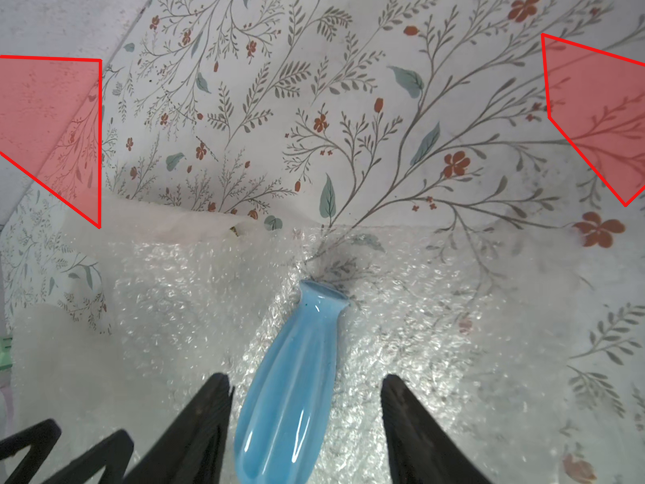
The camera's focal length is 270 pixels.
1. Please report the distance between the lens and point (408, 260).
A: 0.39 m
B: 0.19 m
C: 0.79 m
B
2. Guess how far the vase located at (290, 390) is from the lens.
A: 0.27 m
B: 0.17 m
B
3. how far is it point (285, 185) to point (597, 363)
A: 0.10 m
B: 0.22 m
B
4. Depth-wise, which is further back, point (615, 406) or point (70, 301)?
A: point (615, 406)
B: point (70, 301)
B
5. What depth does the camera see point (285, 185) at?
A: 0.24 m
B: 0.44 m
A
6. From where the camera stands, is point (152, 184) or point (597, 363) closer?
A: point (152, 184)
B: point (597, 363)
B
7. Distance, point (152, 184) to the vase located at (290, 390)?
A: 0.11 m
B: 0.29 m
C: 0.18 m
B
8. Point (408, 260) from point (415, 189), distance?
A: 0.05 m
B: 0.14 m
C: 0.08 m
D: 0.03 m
A
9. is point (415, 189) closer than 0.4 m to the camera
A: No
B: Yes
B
